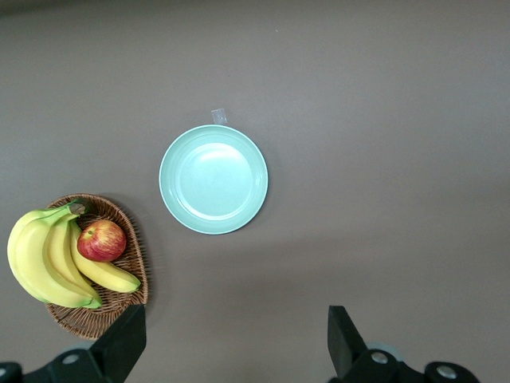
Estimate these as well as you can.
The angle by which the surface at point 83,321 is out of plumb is 66 degrees.
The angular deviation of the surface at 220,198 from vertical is 88 degrees.
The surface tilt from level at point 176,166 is 23 degrees.
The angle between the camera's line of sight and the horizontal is 85 degrees.
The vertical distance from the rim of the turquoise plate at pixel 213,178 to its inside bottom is 1.6cm.
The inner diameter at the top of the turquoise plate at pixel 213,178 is 18.6cm.
